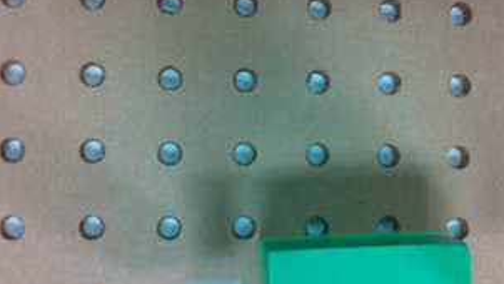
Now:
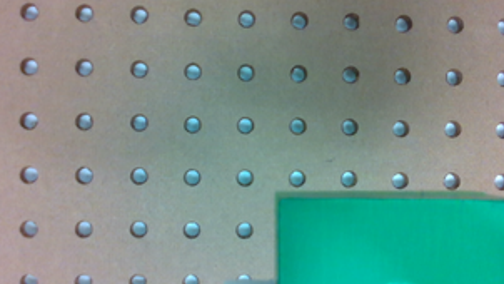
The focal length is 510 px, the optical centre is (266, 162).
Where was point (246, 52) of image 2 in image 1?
[245, 51]
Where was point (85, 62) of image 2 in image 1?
[14, 65]
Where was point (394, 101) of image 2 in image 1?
[449, 119]
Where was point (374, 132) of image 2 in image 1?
[422, 163]
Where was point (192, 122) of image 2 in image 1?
[169, 150]
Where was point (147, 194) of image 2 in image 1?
[104, 253]
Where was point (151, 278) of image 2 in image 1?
out of view
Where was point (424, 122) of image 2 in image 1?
[490, 149]
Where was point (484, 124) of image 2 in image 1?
out of view
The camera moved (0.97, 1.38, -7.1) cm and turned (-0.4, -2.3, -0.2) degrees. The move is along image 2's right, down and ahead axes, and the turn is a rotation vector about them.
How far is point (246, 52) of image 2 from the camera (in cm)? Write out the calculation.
Match in image 1: (245, 51)
Lens distortion: small
Without the rotation = (245, 51) rotated by (0.4, 2.3, 0.2) degrees = (266, 47)
Parallax in x = 266 - 246 = 20 px
Pixels from centre = 266 - 266 = 0 px
Depth = (focal length · move right - pixels from centre · move ahead) / parallax = (510 · 0.97 - 0 · (-7.1)) / 20 = (494.7 - 0) / 20 = 494.7 / 20 = 24.7 cm
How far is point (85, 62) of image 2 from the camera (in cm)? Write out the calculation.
Match in image 1: (14, 65)
Lens distortion: small
Without the rotation = (14, 65) rotated by (0.4, 2.3, 0.2) degrees = (39, 62)
Parallax in x = 39 - 85 = -46 px
Pixels from centre = 39 - 266 = -227 px
Depth = (focal length · move right - pixels from centre · move ahead) / parallax = (510 · 0.97 - (-227) · (-7.1)) / (-46) = (494.7 - 1611.7) / (-46) = -1117 / (-46) = 24.3 cm
